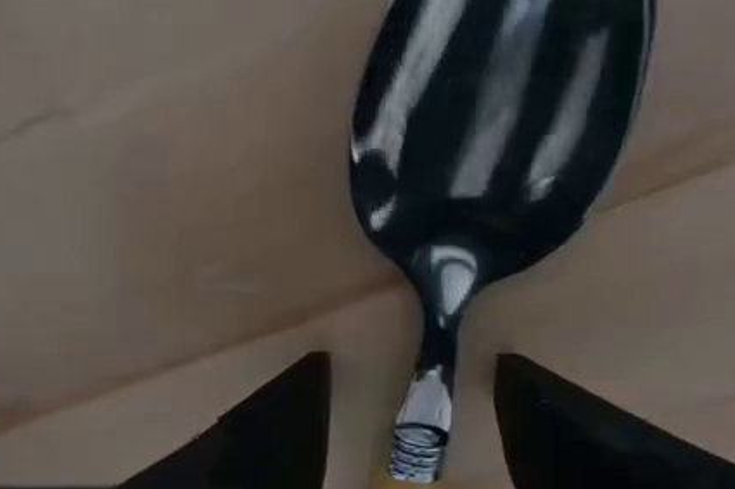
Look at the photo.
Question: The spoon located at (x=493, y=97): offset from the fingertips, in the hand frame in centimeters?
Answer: right by 0.8 cm, up by 5.3 cm, back by 1.0 cm

